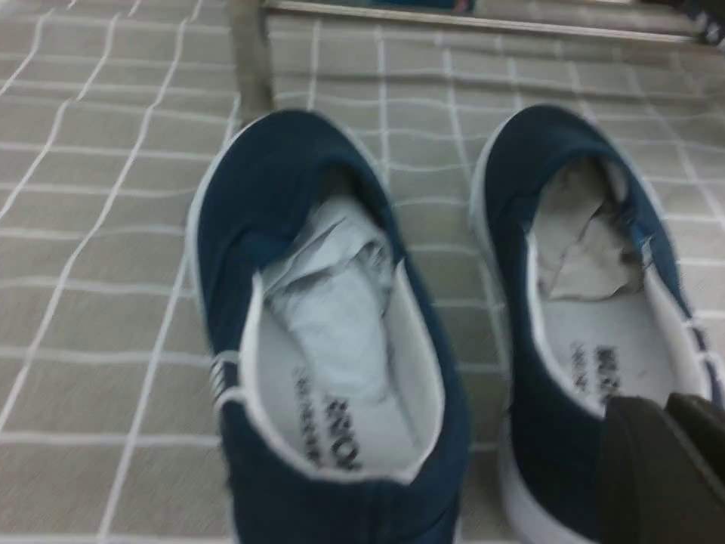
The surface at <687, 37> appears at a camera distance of 39.9cm.
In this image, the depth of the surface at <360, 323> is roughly 25.0cm.
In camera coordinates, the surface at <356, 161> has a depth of 24.4cm.
